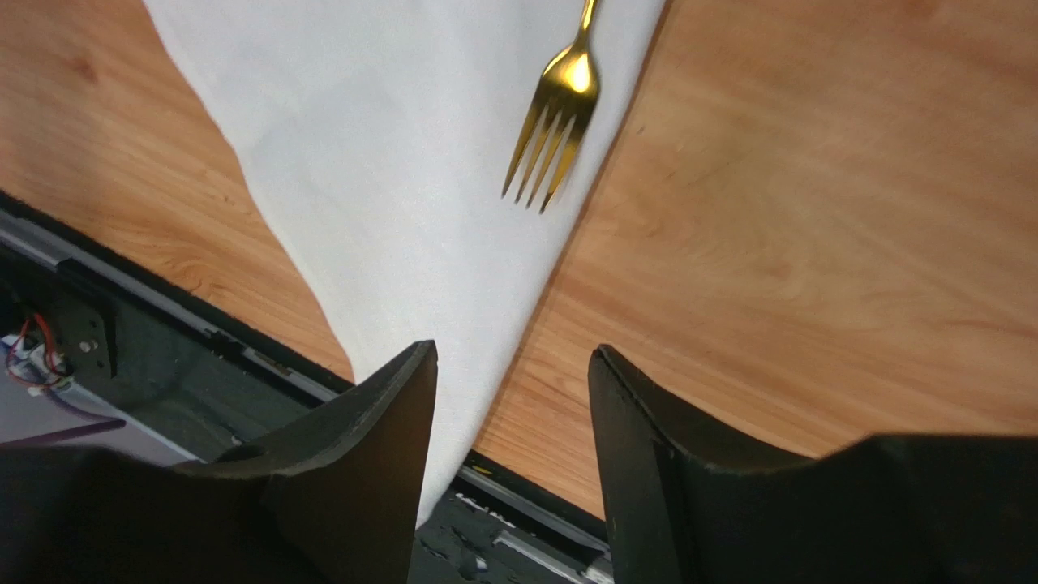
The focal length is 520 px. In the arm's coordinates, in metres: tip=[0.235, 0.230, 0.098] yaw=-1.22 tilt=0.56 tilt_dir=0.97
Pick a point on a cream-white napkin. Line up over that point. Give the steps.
Cream-white napkin: pixel (389, 134)
Where the gripper would land: (582, 248)
Gap right in the picture ≈ -0.088 m
Gap up in the picture ≈ 0.045 m
Picture right, in the arm's axes = (cos(yaw), sin(yaw)) = (cos(-1.22), sin(-1.22)) = (0.344, -0.939)
Picture up, in the arm's axes = (-sin(yaw), cos(yaw)) = (0.939, 0.344)
Move = gap right × picture right + gap up × picture up = -0.088 × (0.344, -0.939) + 0.045 × (0.939, 0.344) = (0.012, 0.098) m
Goal = tip + move = (0.235, 0.230) + (0.012, 0.098) = (0.247, 0.328) m
Distance to move = √(0.012² + 0.098²) = 0.099 m
Lined up already (within 0.02 m)? 0.099 ≥ 0.02, so no
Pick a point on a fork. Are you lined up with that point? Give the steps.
Fork: pixel (555, 116)
Where the gripper would land: (582, 248)
Gap right in the picture ≈ -0.012 m
Gap up in the picture ≈ 0.054 m
Picture right, in the arm's axes = (cos(yaw), sin(yaw)) = (cos(-1.22), sin(-1.22)) = (0.344, -0.939)
Picture up, in the arm's axes = (-sin(yaw), cos(yaw)) = (0.939, 0.344)
Move = gap right × picture right + gap up × picture up = -0.012 × (0.344, -0.939) + 0.054 × (0.939, 0.344) = (0.047, 0.030) m
Goal = tip + move = (0.235, 0.230) + (0.047, 0.030) = (0.282, 0.260) m
Distance to move = √(0.047² + 0.030²) = 0.056 m
Lined up (within 0.02 m)? 0.056 ≥ 0.02, so no
